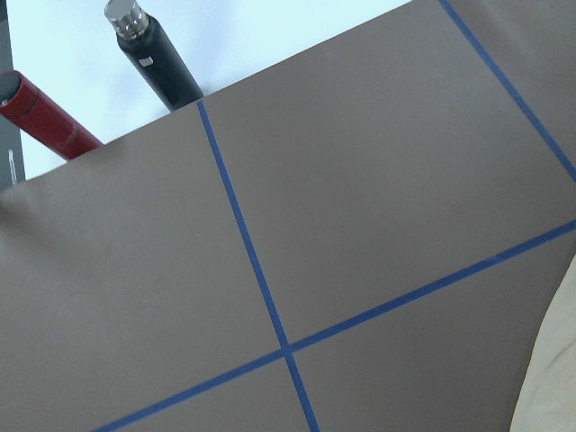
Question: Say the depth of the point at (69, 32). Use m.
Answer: 0.937 meters

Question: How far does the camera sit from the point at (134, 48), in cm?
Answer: 62.1 centimeters

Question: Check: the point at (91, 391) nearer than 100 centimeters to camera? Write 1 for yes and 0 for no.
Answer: 1

